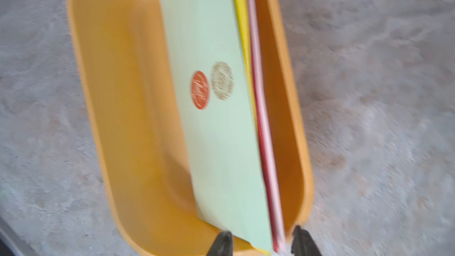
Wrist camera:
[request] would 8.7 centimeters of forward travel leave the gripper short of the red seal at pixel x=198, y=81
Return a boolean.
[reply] True
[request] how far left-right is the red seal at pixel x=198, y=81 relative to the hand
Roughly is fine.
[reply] Probably 5 centimeters to the left.
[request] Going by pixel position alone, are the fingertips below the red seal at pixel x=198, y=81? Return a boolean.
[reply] True.
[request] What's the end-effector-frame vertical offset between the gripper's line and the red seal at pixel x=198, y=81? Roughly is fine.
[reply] Nudge it 2 centimeters up.
